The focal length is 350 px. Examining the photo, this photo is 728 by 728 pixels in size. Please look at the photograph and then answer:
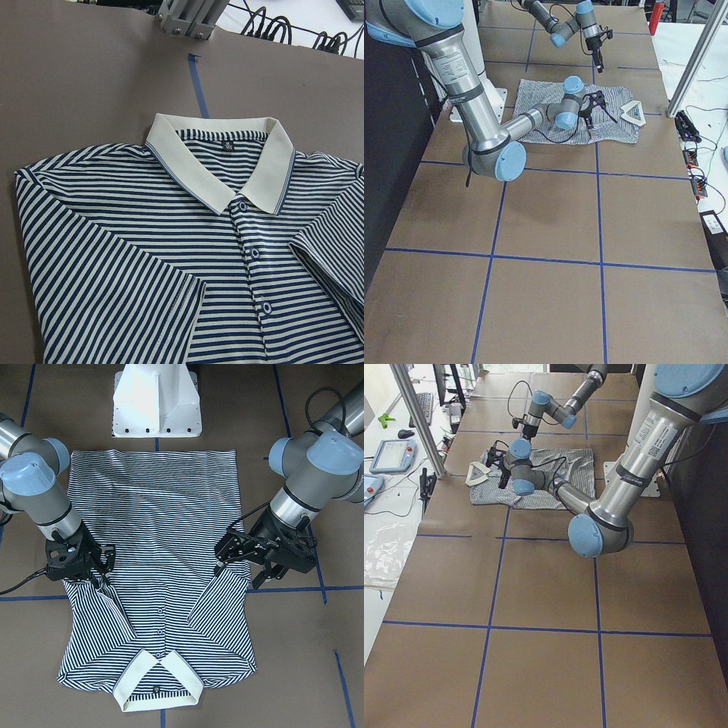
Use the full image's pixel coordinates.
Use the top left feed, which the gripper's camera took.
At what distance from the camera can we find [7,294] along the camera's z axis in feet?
0.805

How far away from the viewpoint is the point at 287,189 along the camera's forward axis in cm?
39.9

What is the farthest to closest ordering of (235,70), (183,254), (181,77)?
(235,70)
(181,77)
(183,254)

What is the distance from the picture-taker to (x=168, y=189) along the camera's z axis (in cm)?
33.8

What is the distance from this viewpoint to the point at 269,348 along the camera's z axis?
0.313 metres

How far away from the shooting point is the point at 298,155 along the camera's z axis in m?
0.427

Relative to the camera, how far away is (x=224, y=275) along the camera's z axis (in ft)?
1.073

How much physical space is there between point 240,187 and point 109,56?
0.665ft

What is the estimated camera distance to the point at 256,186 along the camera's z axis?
0.385 metres

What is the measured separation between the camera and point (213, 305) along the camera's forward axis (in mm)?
309

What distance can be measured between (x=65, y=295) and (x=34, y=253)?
3.9cm

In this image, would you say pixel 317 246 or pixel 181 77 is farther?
pixel 181 77

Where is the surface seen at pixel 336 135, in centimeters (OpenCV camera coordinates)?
(21.5, -6.5, 50.3)

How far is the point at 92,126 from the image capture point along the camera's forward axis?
33.8cm

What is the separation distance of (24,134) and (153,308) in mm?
186

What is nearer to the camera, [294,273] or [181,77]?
[294,273]

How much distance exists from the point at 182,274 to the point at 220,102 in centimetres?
22.1

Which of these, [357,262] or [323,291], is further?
[357,262]

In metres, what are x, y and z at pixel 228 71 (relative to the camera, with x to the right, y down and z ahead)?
(0.060, -0.143, 0.462)

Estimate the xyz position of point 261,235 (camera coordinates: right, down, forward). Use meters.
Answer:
(0.080, 0.054, 0.360)

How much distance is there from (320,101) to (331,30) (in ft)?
1.443

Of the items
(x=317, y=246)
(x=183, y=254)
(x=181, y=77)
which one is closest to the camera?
(x=183, y=254)

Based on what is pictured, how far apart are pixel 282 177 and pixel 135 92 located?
0.618 ft
